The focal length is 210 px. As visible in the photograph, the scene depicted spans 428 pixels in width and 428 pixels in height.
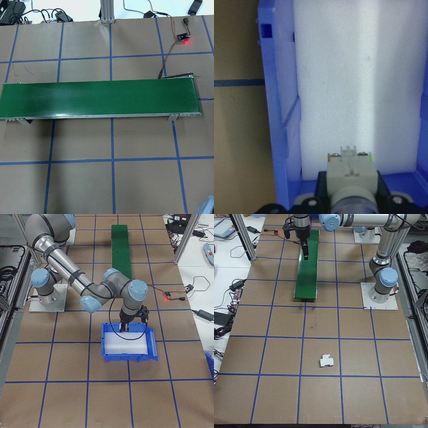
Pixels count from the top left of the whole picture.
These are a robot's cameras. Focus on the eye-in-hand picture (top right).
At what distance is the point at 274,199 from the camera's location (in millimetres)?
368

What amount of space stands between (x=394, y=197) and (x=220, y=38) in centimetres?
29.2

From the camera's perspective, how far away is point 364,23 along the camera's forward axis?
11.12 inches

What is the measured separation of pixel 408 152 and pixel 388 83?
0.124 meters

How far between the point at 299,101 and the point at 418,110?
18.6 centimetres

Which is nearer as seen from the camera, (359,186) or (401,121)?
(359,186)

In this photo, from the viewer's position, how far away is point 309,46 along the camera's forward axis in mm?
292

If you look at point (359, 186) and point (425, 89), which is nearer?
point (359, 186)

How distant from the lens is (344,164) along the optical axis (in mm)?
143

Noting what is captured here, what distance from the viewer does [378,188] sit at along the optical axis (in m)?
0.133

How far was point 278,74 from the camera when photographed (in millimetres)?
187

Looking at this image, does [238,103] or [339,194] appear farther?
[238,103]

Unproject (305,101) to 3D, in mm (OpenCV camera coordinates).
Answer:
(-22, -8, 314)

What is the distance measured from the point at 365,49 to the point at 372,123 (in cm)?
11.5

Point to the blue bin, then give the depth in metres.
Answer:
[276, 112], 0.196 metres

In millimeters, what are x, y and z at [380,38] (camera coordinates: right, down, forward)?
(84, -97, 288)

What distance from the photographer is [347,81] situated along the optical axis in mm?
305

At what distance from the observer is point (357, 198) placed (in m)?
0.119
